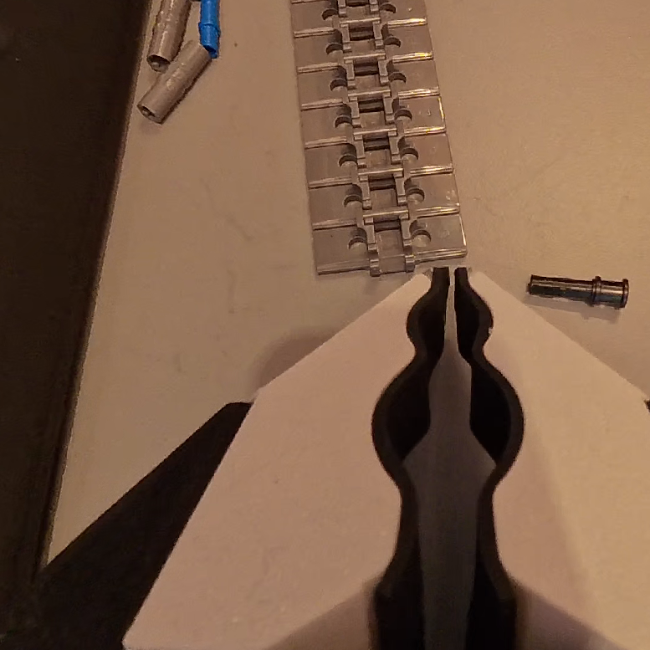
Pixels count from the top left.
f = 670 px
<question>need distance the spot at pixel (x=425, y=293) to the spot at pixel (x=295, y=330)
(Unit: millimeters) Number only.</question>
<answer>57</answer>
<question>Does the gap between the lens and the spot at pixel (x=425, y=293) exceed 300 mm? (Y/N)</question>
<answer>N.</answer>
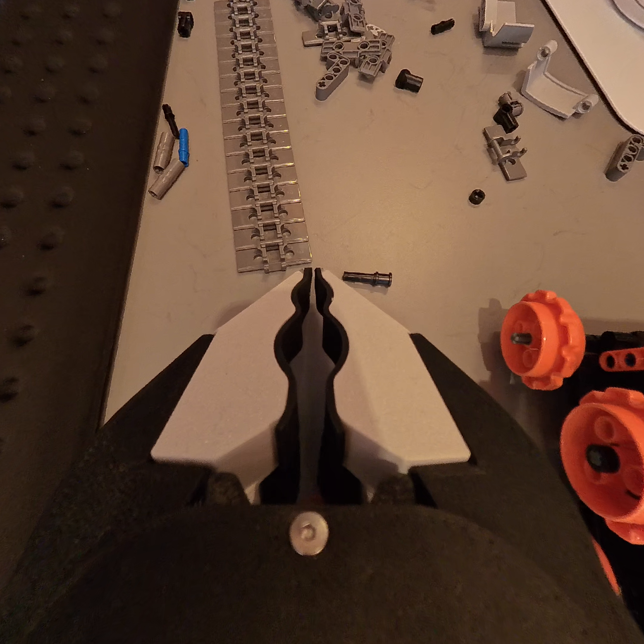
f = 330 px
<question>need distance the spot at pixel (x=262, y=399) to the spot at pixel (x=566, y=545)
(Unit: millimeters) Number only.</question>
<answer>58</answer>
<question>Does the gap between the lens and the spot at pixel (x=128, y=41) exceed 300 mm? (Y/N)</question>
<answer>N.</answer>
